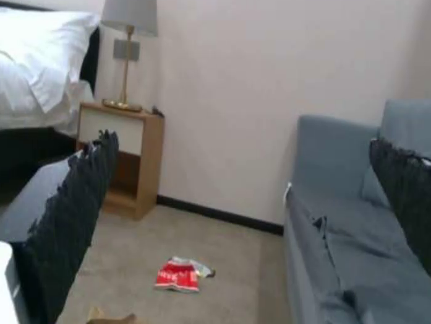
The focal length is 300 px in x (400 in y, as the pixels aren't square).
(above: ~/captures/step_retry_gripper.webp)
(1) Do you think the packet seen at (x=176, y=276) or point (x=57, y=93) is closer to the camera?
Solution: The packet seen at (x=176, y=276).
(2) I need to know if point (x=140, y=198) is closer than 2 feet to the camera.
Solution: No.
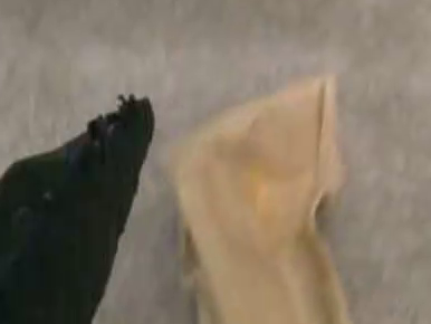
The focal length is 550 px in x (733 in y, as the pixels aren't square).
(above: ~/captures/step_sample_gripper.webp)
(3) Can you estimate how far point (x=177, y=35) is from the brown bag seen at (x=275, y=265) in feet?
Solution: 0.4 feet.
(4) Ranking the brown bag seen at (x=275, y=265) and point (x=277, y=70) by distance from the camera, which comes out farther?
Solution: Point (x=277, y=70).
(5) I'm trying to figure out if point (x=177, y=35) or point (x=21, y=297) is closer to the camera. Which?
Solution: Point (x=21, y=297).
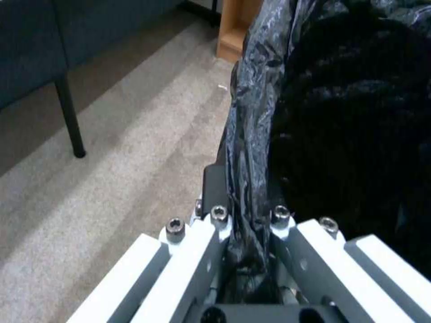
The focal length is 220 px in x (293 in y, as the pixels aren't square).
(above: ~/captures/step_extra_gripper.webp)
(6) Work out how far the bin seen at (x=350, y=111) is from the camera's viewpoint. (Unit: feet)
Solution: 0.7 feet.
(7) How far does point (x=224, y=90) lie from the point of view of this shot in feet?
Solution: 2.9 feet.
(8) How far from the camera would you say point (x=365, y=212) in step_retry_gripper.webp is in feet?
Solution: 4.0 feet.
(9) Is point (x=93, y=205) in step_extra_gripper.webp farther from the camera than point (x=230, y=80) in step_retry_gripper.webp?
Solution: No.
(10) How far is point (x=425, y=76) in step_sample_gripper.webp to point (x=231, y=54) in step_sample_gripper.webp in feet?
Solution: 0.4 feet.
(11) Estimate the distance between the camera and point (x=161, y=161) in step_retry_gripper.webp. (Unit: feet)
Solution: 6.5 feet.
